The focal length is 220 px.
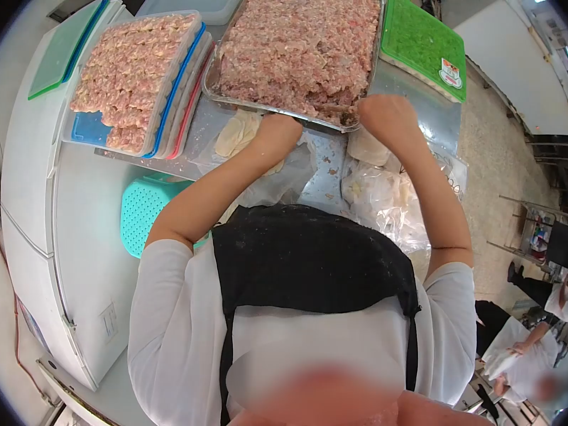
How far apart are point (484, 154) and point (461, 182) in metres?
1.616

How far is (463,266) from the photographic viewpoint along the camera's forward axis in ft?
0.757

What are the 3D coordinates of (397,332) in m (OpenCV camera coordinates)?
(0.114, 0.121, 0.175)

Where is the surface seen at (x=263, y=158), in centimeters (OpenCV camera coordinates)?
(-3.2, -8.6, 33.4)

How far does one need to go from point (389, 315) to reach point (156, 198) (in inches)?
31.01

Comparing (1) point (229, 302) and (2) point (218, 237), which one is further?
(2) point (218, 237)

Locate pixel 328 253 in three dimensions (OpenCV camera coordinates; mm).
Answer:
(47, 42, 224)

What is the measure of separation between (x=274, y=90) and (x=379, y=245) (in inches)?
14.21

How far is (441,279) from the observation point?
0.755 feet

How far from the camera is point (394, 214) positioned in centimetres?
41.8

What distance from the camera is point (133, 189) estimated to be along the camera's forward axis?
0.691 metres

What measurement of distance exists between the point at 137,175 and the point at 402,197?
0.902m

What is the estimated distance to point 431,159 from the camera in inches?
9.97

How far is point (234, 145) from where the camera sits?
1.326 ft

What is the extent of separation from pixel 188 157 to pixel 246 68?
0.776 ft

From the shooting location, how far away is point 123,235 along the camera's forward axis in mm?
719

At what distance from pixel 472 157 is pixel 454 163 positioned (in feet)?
4.860

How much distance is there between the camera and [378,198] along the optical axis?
1.365 feet

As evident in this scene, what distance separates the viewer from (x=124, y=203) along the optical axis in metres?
0.701
